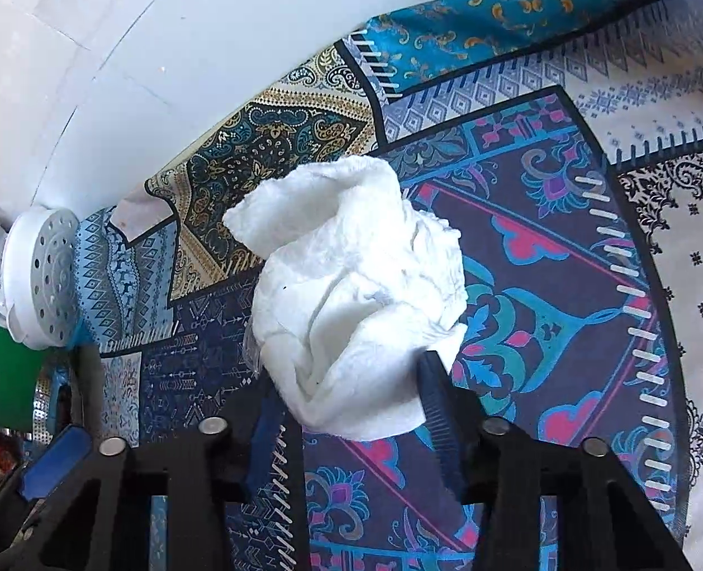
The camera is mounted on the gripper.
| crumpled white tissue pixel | column 355, row 298 |
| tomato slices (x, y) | Tomato slices not visible. |
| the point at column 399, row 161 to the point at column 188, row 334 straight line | 217 mm. |
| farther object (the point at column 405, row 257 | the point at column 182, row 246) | The point at column 182, row 246. |
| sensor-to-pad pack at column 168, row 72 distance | No pad pack in this image. |
